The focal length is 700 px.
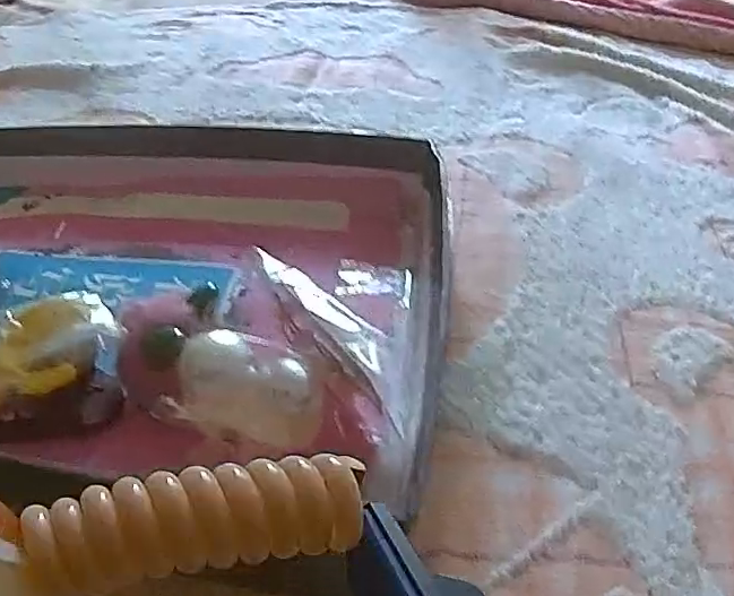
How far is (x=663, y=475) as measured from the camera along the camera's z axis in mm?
215

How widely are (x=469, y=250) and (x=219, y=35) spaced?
40.9 cm

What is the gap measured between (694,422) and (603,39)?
554 mm

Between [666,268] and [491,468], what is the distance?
17.0 centimetres

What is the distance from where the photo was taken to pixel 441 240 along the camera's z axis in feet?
0.843

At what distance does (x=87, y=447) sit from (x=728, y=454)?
22.5cm

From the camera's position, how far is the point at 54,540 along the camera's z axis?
0.092m

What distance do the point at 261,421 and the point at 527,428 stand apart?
3.75 inches

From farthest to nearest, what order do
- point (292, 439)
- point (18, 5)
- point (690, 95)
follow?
point (18, 5) → point (690, 95) → point (292, 439)

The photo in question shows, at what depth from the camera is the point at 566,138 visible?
450mm

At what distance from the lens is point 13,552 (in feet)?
0.287

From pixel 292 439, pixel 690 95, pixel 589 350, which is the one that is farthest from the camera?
pixel 690 95

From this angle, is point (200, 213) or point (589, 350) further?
point (200, 213)

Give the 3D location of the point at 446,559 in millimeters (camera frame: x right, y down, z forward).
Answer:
(25, 71, 185)

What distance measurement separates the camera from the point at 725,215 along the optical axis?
0.376m

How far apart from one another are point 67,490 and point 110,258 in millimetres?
163

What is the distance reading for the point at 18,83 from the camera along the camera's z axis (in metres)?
0.524

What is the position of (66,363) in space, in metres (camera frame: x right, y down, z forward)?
(-0.091, 0.020, 0.196)

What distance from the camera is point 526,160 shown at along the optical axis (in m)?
0.416

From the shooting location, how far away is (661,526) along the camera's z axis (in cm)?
19.7

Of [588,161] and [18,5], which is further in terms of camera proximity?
[18,5]

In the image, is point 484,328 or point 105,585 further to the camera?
point 484,328

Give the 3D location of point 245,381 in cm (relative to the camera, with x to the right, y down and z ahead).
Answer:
(-3.4, 2.3, 19.2)
